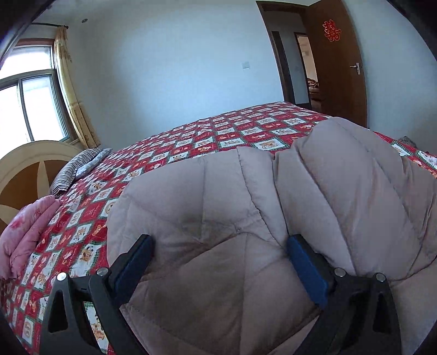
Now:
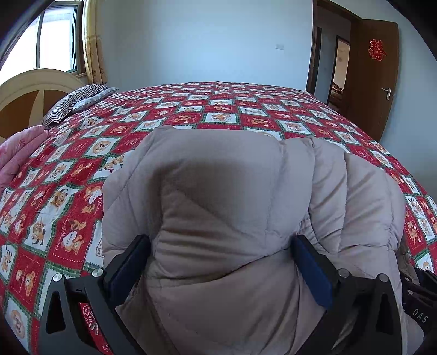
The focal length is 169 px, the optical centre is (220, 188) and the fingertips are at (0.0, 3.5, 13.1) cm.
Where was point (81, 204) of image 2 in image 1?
[106, 255]
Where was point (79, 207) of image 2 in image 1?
[106, 258]
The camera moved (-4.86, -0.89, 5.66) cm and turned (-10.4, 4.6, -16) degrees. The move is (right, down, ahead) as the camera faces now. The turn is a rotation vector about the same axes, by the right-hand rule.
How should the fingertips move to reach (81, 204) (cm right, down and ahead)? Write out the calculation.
Same point in image 1: (106, 255)
Lens distortion: too large to triangulate
Estimated depth ≈ 19.7 cm
Right of the camera ≈ -21.7 cm
Down from the camera ≈ 2.5 cm
From the fingertips = (right, down, depth) - fingertips = (-21.7, 2.5, 19.7) - (0.0, 3.5, 13.1) = (-21.7, -1.0, 6.6) cm
If I closed now, would that point be between the fingertips? no
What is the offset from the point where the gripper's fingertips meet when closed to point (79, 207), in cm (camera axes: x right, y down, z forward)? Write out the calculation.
Same point in image 1: (106, 258)
Lens distortion: too large to triangulate
Estimated depth ≈ 19.3 cm
Right of the camera ≈ -21.8 cm
Down from the camera ≈ 3.0 cm
From the fingertips = (right, down, depth) - fingertips = (-21.8, 3.0, 19.3) - (0.0, 3.5, 13.1) = (-21.8, -0.5, 6.2) cm
If I closed now, would that point be between the fingertips? no
